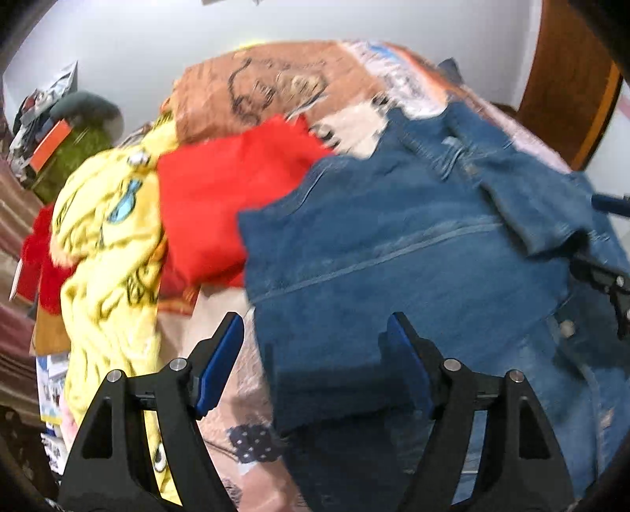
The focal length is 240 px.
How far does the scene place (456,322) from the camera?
0.441 ft

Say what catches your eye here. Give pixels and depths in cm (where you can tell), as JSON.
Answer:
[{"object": "folded sleeve", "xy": [523, 205]}, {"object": "red garment", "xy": [221, 205], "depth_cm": 24.6}, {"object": "yellow printed garment", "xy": [106, 252]}]

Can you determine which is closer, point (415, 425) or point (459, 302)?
point (415, 425)

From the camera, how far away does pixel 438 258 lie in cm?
16.2

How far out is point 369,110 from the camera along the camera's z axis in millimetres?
339

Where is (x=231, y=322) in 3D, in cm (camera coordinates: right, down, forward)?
(-3.7, 3.0, 9.8)

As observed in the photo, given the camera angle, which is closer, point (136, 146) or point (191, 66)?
point (136, 146)

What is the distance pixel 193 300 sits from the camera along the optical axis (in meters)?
0.258

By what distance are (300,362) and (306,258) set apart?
77mm

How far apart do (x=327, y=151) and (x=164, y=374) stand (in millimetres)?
244

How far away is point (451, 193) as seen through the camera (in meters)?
0.203

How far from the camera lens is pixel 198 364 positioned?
2.81 inches

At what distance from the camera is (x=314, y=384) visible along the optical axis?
0.136 meters

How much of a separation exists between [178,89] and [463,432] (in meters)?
0.560

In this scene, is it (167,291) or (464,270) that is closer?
(464,270)

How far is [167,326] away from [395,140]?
325 mm

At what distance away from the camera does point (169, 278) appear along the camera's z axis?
0.248 m

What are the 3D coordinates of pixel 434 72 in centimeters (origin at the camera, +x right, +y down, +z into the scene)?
(32.0, -49.0, 45.4)
